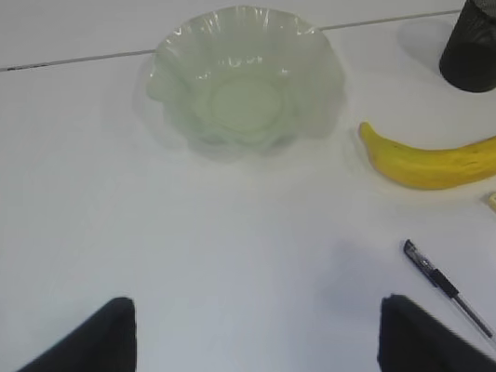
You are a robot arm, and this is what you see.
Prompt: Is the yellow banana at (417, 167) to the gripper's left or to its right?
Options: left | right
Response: right

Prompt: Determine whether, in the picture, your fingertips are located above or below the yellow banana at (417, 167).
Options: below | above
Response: below

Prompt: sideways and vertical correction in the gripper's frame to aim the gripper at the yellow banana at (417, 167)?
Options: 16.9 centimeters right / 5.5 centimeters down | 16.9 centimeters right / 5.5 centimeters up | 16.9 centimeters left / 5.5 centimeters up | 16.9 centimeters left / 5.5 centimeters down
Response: 16.9 centimeters right / 5.5 centimeters down

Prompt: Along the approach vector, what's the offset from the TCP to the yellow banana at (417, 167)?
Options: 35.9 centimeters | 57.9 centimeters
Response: 35.9 centimeters

